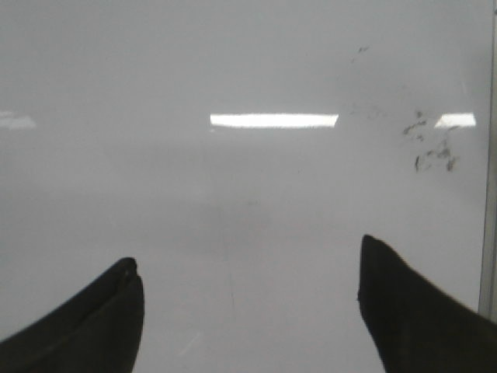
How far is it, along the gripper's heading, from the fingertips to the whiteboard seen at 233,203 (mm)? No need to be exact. ~241 millimeters
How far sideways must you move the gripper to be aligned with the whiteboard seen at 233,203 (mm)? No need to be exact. 17 millimeters to the left
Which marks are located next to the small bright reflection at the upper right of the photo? Several dark smudges are next to the small bright reflection.
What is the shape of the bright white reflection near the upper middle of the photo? A long, thin horizontal bar
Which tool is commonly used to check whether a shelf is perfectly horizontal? A spirit level
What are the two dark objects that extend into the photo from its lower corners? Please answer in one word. Fingers
